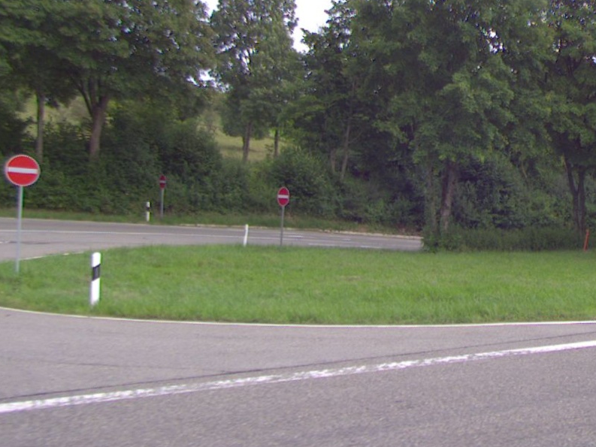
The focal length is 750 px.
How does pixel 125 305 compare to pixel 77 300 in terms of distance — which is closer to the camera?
pixel 125 305

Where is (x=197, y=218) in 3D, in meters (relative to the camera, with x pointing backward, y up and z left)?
(-43.12, 0.22, 5.41)

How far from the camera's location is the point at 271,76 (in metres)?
72.3

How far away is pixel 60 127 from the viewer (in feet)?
142

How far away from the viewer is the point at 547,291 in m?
15.1

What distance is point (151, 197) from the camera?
43.5 meters

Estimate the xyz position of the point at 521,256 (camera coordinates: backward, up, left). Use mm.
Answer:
(-28143, -1236, -8700)

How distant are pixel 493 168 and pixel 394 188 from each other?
8077mm

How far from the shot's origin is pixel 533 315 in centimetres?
1206

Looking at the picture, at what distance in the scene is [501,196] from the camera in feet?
181

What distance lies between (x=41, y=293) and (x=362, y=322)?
736cm

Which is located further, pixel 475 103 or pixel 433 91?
pixel 433 91

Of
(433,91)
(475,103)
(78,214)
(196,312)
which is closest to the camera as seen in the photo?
(196,312)

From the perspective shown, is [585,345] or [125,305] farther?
[125,305]

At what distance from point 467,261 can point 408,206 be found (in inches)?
1019

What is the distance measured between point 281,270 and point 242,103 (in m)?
52.3

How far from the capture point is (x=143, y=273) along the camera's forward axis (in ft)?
68.3

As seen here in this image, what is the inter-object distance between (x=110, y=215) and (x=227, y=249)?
42.2 ft

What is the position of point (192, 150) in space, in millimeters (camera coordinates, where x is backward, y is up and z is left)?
(-45234, 4084, 5977)

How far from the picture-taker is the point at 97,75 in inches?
1547

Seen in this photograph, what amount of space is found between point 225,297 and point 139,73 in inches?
1047

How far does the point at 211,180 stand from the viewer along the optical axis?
45498 mm

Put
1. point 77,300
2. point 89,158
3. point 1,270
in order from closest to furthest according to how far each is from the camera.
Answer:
point 77,300
point 1,270
point 89,158
